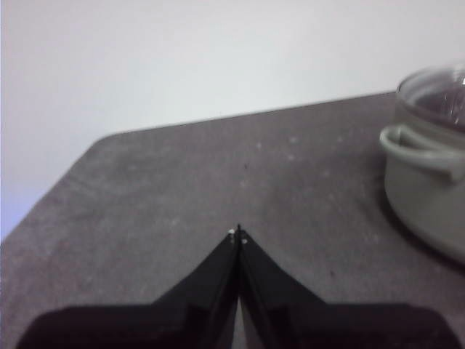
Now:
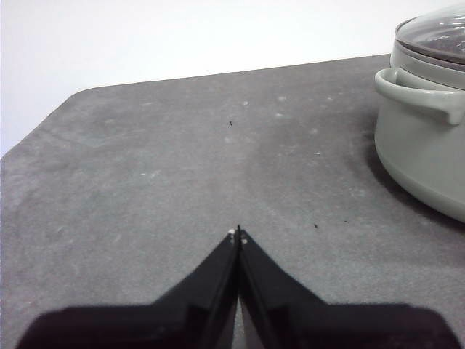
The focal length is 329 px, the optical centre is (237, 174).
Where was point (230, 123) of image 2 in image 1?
[245, 166]
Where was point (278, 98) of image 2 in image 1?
[290, 140]
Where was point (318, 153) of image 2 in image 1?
[331, 196]
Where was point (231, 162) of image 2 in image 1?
[247, 207]
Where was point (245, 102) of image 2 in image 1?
[259, 145]
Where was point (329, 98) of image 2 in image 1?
[339, 139]
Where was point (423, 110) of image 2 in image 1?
[426, 165]
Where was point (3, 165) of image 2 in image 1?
[35, 215]
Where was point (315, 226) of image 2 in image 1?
[331, 273]
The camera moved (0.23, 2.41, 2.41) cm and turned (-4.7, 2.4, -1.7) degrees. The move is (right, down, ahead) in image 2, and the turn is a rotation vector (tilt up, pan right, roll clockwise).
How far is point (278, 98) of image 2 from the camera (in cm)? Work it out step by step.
Same point in image 1: (290, 140)
Lens distortion: small
Corrected for the turn = (290, 140) rotated by (4.7, -2.4, 1.7) degrees = (278, 114)
Shift in y = 114 - 98 = 16 px
Pixels from centre = 114 - 174 = -60 px
Depth = (focal length * move down - pixels from centre * move ahead) / shift = (329 * 2.41 - (-60) * 2.41) / 16 = (792.89 - (-144.6)) / 16 = 937.49 / 16 = 58.6 cm
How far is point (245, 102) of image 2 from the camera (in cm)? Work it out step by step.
Same point in image 1: (259, 145)
Lens distortion: small
Corrected for the turn = (259, 145) rotated by (4.7, -2.4, 1.7) degrees = (247, 118)
Shift in y = 118 - 102 = 16 px
Pixels from centre = 118 - 174 = -56 px
Depth = (focal length * move down - pixels from centre * move ahead) / shift = (329 * 2.41 - (-56) * 2.41) / 16 = (792.89 - (-134.96)) / 16 = 927.85 / 16 = 58.0 cm
